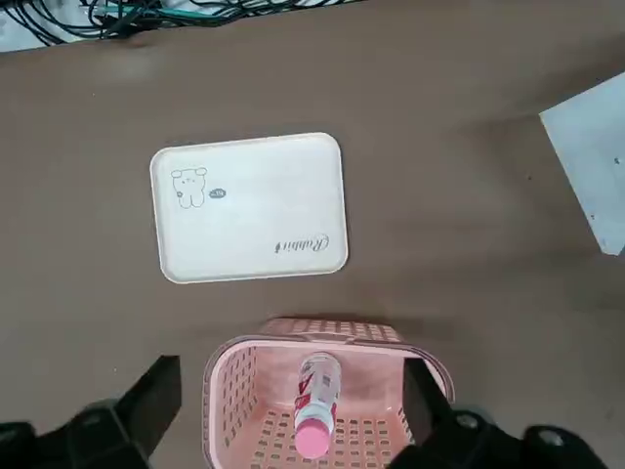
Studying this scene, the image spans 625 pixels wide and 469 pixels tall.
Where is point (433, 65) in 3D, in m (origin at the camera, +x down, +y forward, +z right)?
(-0.267, 0.579, 0.183)

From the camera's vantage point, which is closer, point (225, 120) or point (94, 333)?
point (225, 120)

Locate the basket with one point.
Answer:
(235,410)

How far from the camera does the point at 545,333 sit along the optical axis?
59.4 cm

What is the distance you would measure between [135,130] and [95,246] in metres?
0.208

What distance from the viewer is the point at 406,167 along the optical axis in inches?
23.32

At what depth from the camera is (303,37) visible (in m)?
0.590

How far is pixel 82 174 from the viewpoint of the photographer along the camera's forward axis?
2.075 ft

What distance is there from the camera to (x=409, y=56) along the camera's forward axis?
580 millimetres

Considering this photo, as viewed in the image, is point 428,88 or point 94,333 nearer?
point 428,88

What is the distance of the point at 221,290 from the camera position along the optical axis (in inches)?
24.75

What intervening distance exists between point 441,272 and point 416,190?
0.446 feet

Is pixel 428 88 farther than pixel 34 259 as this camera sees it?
No

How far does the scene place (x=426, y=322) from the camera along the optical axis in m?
0.607

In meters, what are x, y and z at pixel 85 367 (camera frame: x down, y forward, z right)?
(0.223, 0.656, -0.400)

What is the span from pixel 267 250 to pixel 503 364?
1.383 feet

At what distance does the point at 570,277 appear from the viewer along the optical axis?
585 millimetres

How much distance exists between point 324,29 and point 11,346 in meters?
0.759
